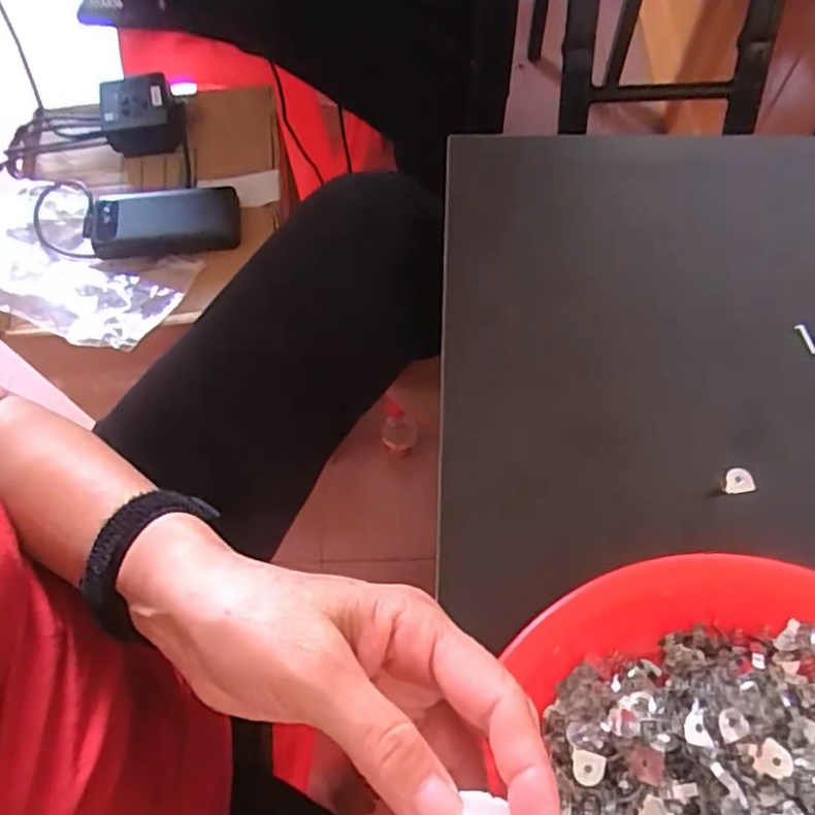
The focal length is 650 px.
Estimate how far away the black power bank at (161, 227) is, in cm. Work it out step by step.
Edges: (83, 230), (240, 216)
True span ≈ 16.8 cm
Span in pixels = √((240 − 83)² + (230 − 216)²) = 158 px
Depth = focal length × true span / span in pixels = 650 × 16.8 / 158 = 69.1 cm
